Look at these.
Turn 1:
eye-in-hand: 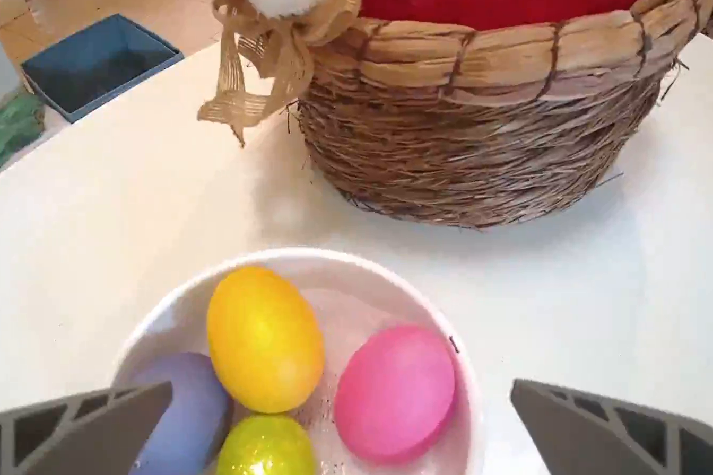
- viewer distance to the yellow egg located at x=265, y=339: 7 in
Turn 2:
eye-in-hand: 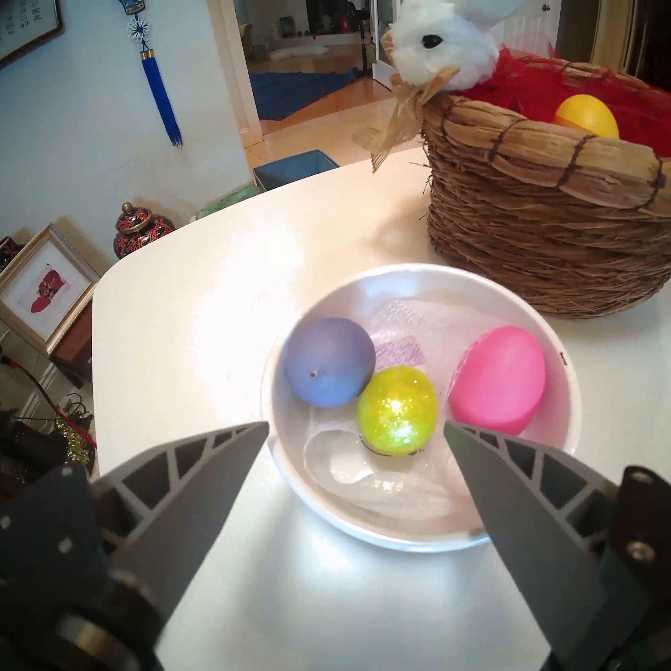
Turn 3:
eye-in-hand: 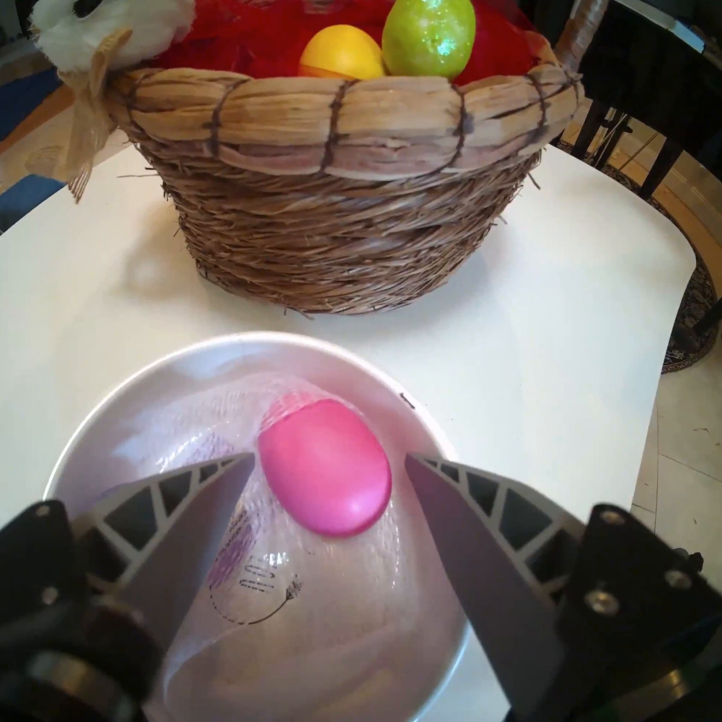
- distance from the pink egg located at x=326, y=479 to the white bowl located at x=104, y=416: 3 in
